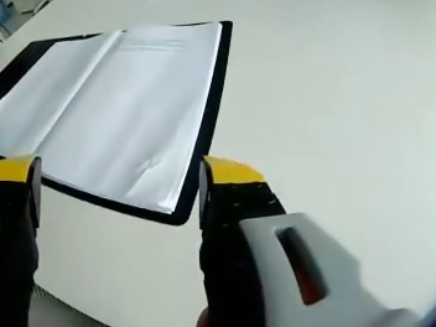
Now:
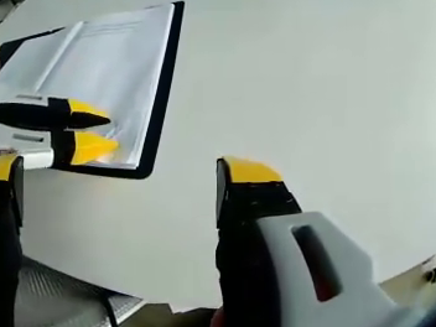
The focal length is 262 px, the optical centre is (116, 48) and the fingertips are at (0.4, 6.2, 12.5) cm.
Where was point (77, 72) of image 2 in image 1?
[113, 90]
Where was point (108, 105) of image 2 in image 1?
[145, 133]
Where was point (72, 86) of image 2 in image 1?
[107, 105]
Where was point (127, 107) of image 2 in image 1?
[167, 138]
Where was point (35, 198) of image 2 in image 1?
[57, 230]
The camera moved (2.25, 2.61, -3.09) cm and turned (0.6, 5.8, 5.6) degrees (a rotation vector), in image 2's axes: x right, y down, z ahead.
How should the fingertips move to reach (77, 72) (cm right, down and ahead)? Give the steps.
Same point in image 1: (113, 90)
Lens distortion: small
With the camera's turn undone = (113, 90) rotated by (-0.6, -5.8, -5.6) degrees = (91, 94)
Shift in y = 94 - 72 = 22 px
Pixels from centre = 94 - 48 = 46 px
Depth = (focal length · move down - pixels from centre · move ahead) / shift = (262 · 2.61 - 46 · (-3.09)) / 22 = (683.82 - (-142.14)) / 22 = 825.96 / 22 = 37.5 cm
Right of the camera = (x - centre x) · depth / focal length = (77 - 116) · 37.5 / 262 = -5.6 cm
Down from the camera = (y - centre y) · depth / focal length = (72 - 48) · 37.5 / 262 = 3.4 cm
Offset = (right, down, depth) - fingertips = (-5.6, 3.4, 37.5) - (0.4, 6.2, 12.5) = (-6.0, -2.8, 25.0) cm
Would the fingertips close on that exact spot? no
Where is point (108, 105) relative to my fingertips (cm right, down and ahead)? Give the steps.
Same point in image 1: (145, 133)
Lens distortion: too large to triangulate
Depth ≈ 29.4 cm
Right of the camera ≈ -0.9 cm
Down from the camera ≈ 6.6 cm
Offset = (right, down, depth) - fingertips = (-0.9, 6.6, 29.4) - (0.4, 6.2, 12.5) = (-1.3, 0.4, 16.9) cm
Would the fingertips close on that exact spot? no
